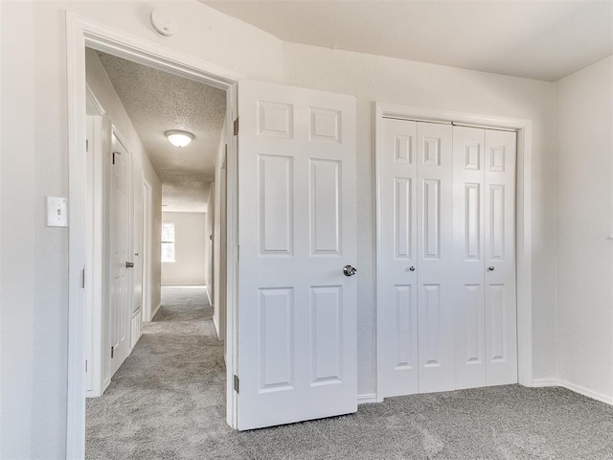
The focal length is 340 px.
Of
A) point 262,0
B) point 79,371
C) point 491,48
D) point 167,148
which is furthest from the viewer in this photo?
point 167,148

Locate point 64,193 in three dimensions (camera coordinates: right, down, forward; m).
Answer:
(-1.02, -0.16, 1.44)

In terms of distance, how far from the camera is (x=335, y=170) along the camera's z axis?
2.16 metres

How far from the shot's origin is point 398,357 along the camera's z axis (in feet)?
7.91

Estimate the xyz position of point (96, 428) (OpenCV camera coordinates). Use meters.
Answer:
(-1.22, 1.15, 1.98)

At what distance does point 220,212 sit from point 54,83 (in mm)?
2379

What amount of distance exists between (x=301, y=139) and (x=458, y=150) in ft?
4.21

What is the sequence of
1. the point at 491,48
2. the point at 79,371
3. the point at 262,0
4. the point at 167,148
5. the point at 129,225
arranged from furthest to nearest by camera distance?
the point at 167,148 > the point at 129,225 > the point at 491,48 > the point at 262,0 > the point at 79,371

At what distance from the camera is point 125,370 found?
295 cm

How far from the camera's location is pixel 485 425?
204 centimetres

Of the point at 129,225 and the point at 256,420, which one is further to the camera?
the point at 129,225

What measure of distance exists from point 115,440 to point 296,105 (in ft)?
7.06

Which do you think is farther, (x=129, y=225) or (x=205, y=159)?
(x=205, y=159)

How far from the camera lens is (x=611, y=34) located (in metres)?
2.14

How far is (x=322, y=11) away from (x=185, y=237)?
10161 millimetres

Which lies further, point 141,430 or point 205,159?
point 205,159

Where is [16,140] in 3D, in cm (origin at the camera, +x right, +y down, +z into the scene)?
(-109, -34, 128)

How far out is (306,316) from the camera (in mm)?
2064

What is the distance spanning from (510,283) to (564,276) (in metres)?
0.42

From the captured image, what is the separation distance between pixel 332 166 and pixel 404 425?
162 cm

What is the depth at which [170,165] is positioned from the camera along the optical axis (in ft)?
18.0

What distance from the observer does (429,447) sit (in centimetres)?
180

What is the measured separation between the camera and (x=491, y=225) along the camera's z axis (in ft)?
8.70
